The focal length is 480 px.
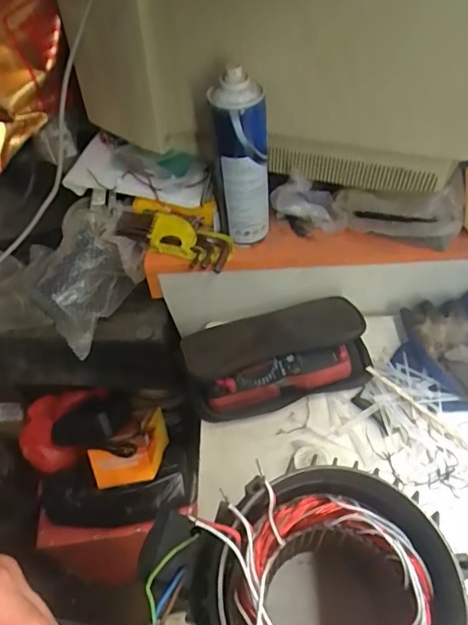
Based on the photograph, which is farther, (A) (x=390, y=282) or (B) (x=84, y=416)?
(B) (x=84, y=416)

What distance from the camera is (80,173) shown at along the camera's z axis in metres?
0.658

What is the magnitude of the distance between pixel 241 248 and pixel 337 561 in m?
0.386

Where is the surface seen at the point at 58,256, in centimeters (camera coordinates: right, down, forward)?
(-24.4, -7.8, 67.0)

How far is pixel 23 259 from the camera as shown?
829mm

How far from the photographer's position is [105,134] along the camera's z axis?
688 mm

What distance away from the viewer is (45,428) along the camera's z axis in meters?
0.892

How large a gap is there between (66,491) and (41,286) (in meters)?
0.376

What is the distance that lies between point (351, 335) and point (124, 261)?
12.06 inches

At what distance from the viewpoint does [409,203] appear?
1.882 feet

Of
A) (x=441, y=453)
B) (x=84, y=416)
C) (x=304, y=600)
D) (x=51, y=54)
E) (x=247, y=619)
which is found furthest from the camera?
(x=84, y=416)

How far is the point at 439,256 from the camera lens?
622 mm

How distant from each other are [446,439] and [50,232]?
646 millimetres

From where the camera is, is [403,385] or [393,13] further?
[403,385]

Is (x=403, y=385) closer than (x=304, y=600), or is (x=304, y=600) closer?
(x=304, y=600)

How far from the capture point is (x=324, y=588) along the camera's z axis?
1.600ft

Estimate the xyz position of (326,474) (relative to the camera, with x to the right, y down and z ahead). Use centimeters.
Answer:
(7.3, 12.9, 38.2)

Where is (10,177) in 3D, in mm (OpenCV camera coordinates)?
(-330, -199, 708)

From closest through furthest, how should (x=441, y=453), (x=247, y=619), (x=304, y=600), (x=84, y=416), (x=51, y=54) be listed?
(x=247, y=619) < (x=304, y=600) < (x=441, y=453) < (x=51, y=54) < (x=84, y=416)

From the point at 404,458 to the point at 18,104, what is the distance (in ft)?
2.175

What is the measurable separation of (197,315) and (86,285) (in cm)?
16.2

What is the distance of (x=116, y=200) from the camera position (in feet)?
2.174

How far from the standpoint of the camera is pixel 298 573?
1.651 feet
